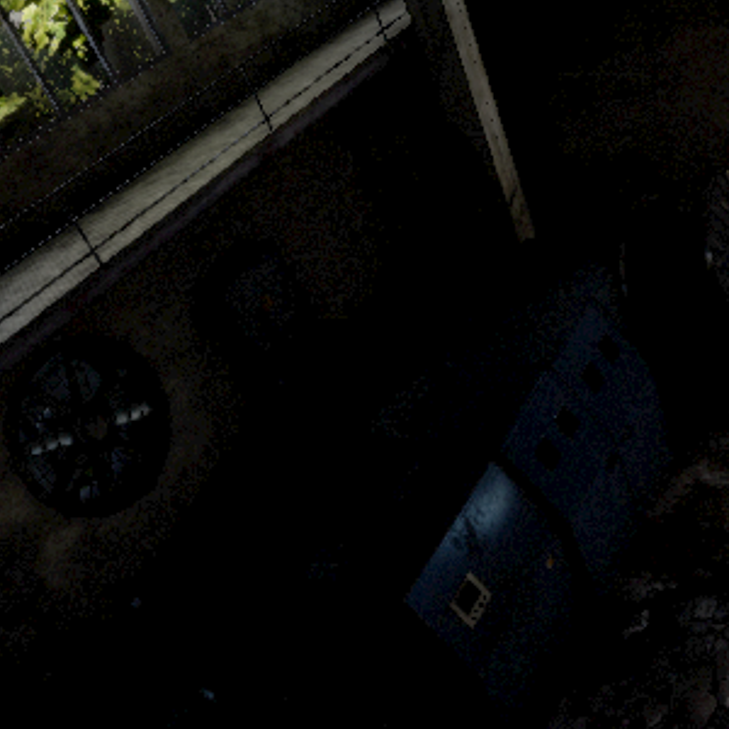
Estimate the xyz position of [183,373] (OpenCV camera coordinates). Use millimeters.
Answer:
(-2433, 180, 10278)

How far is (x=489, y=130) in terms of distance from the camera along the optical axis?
10542 mm

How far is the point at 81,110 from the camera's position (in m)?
9.35

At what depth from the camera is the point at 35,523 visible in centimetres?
854

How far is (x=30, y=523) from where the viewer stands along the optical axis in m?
8.49

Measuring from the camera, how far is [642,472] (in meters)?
7.31

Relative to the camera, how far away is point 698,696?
5273mm

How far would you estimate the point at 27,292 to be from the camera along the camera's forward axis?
6.99 meters

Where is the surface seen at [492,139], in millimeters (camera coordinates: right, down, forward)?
(1593, -2778, 10593)

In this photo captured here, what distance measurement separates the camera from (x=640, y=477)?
727 centimetres

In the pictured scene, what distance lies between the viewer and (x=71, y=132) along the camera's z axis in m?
9.23

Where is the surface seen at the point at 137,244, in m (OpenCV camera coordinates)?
(-2.01, -1.00, 6.91)
